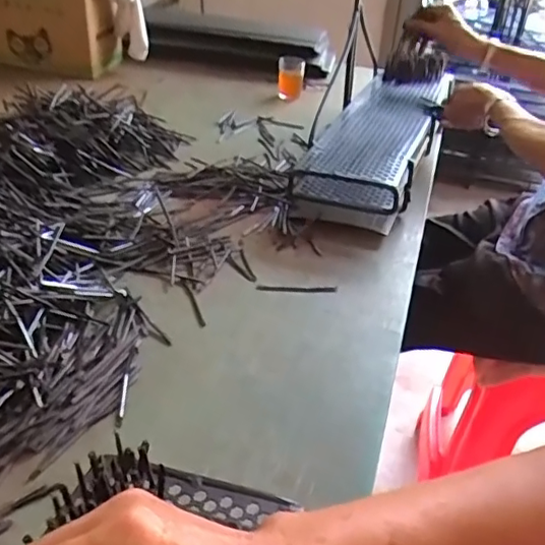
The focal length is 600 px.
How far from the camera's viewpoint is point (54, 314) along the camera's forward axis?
628 millimetres

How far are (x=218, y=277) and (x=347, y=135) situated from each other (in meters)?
0.408

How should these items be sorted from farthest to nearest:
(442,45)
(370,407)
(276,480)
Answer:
(442,45) > (370,407) > (276,480)

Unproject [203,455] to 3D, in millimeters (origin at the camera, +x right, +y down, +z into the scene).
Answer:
(-57, 152, 498)

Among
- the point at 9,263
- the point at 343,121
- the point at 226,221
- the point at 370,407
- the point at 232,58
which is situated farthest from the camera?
the point at 232,58

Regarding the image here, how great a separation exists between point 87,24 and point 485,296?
1.037 meters

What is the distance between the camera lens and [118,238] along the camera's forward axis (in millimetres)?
767

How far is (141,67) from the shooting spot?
1.432 meters

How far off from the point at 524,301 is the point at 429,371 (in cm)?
72.7

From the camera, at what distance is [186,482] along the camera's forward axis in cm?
38.5

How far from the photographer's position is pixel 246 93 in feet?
4.540

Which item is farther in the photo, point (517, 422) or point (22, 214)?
point (517, 422)

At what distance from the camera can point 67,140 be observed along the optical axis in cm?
88.7

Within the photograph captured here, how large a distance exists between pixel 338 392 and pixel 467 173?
2243 mm

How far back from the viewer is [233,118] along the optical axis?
3.983 ft

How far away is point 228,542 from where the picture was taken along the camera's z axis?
0.261m

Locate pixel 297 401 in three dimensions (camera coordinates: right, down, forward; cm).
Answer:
(2.3, 11.9, 55.4)

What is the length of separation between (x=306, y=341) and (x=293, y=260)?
0.159 m

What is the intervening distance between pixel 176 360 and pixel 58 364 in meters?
0.111

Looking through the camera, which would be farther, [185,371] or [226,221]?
[226,221]

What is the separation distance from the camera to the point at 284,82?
52.68 inches

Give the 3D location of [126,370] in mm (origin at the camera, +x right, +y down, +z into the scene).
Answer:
(-140, 94, 576)

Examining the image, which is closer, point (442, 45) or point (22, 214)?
point (22, 214)
